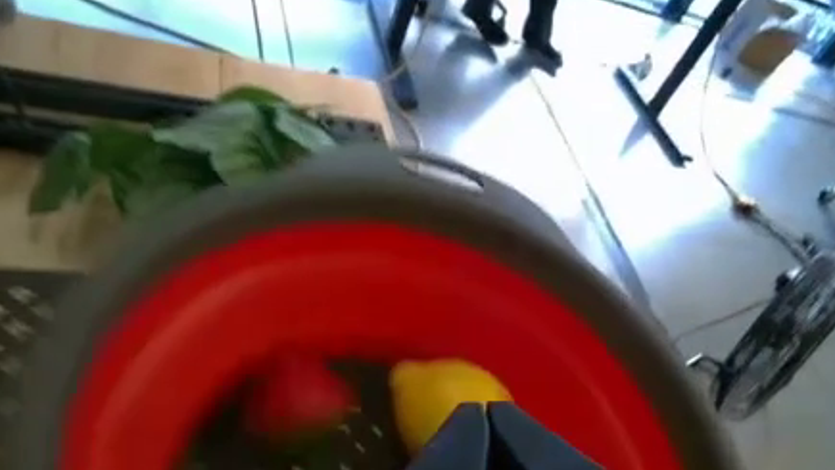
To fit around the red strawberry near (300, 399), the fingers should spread 1.2 inches.
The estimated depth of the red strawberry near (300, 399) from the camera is 7.5 inches.
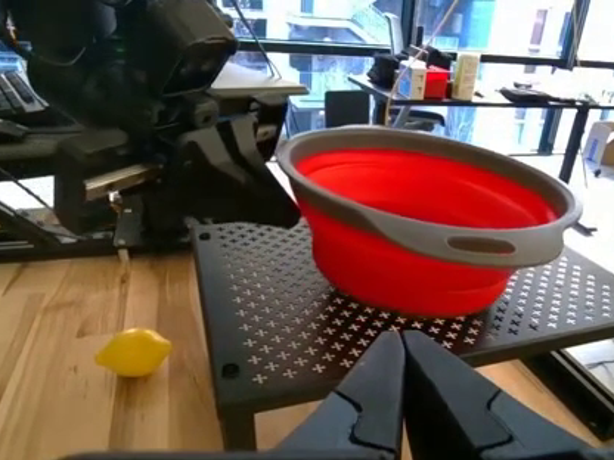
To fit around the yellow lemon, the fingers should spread 1.8 inches.
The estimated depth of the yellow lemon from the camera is 16.6 inches.
